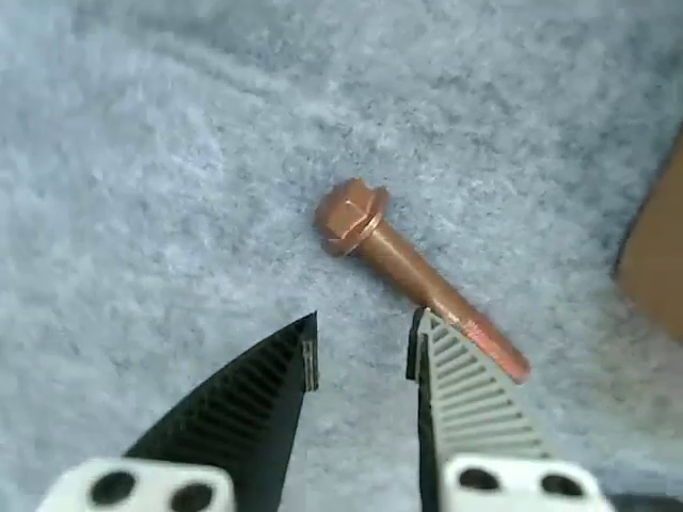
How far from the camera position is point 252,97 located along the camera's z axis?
113 mm

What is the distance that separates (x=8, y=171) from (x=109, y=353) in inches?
2.14

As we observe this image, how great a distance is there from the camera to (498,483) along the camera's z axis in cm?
7.3

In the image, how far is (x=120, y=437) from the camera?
14.7 cm

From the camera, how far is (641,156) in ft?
0.38

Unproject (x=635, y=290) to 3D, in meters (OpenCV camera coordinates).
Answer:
(0.073, 0.009, 0.120)

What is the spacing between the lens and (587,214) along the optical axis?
122 millimetres

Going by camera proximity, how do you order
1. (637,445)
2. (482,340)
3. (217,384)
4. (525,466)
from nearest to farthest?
(525,466)
(217,384)
(482,340)
(637,445)

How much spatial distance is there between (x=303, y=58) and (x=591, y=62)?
6.5cm

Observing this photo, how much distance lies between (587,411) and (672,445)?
3.2 cm

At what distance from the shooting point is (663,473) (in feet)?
0.50

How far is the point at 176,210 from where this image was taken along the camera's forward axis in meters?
0.12

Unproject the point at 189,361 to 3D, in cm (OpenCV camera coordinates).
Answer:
(-4.4, 3.0, 13.8)

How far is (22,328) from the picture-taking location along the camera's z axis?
0.13m

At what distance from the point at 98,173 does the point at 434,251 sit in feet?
0.28

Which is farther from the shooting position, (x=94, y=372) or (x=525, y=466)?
(x=94, y=372)

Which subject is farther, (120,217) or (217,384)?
(120,217)

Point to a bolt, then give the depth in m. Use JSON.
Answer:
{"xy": [411, 268], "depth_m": 0.119}
